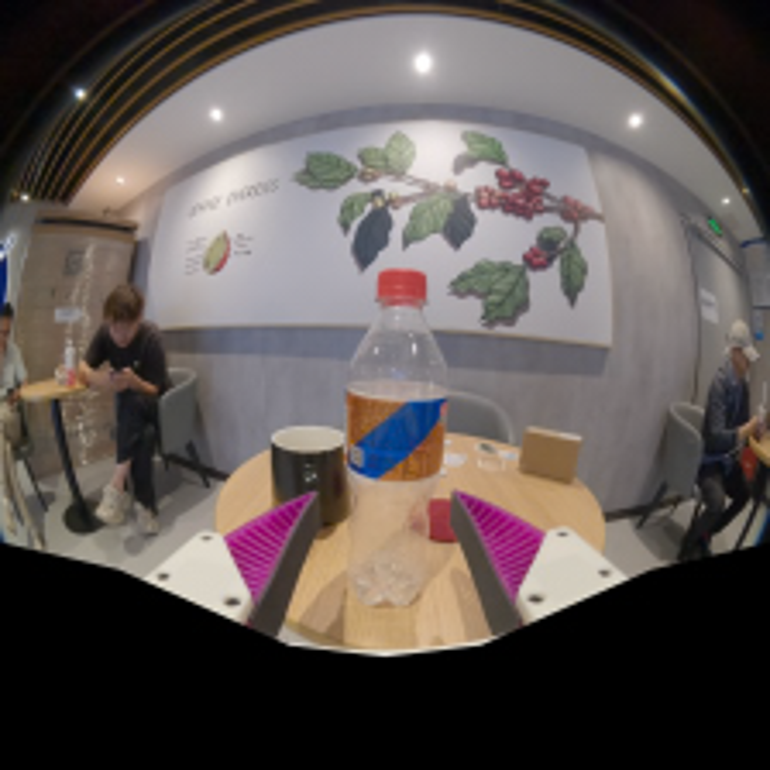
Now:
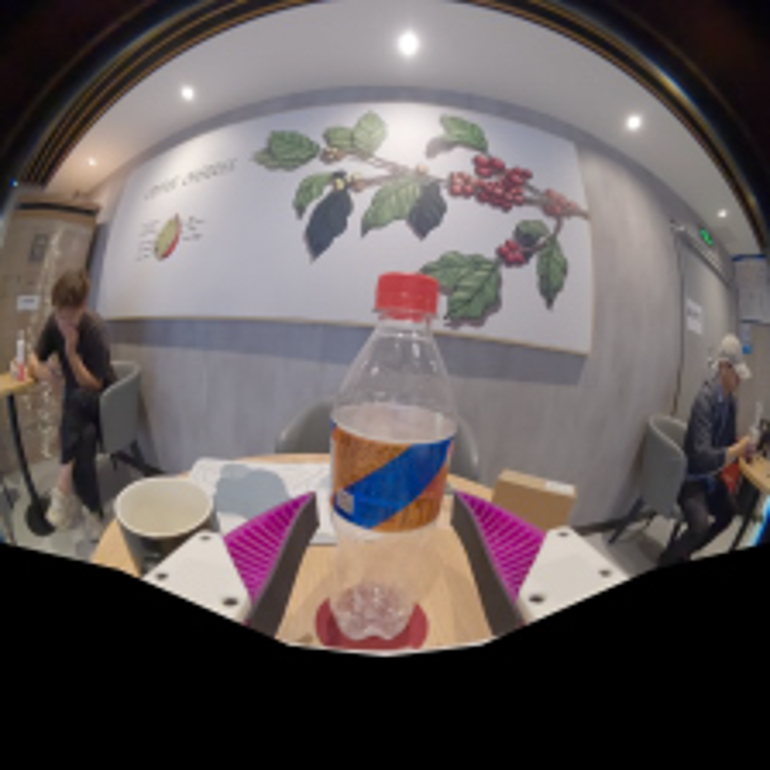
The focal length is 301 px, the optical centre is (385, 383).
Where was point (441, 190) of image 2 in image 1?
[470, 204]
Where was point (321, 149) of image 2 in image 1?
[358, 170]
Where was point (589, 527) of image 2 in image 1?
[617, 513]
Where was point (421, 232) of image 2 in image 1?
[455, 243]
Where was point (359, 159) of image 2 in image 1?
[394, 178]
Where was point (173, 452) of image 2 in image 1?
[229, 451]
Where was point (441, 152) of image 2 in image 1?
[466, 168]
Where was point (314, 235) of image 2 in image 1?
[360, 249]
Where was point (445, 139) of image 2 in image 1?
[468, 155]
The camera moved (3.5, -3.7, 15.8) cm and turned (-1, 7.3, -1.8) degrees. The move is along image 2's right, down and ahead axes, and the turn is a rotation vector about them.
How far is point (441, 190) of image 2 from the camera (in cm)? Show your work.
Match in image 1: (470, 204)
Lens distortion: too large to triangulate
Depth ~ 107.4 cm
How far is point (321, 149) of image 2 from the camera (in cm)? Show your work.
Match in image 1: (358, 170)
Lens distortion: too large to triangulate
Depth ~ 106.8 cm
